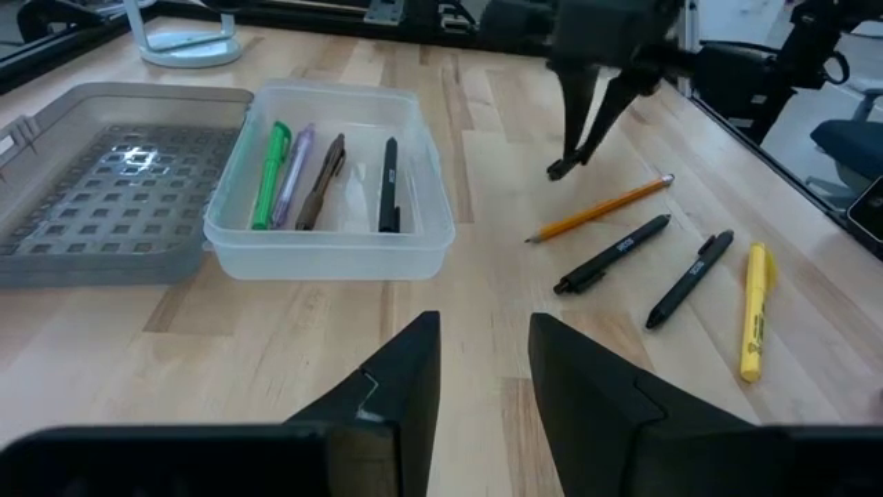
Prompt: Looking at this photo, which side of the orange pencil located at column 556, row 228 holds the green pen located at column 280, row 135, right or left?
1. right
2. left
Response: 2

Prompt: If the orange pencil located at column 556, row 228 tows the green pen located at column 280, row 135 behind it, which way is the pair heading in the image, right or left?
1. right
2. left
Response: 1

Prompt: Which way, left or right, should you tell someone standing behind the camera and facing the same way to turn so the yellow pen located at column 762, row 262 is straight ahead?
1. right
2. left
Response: 1

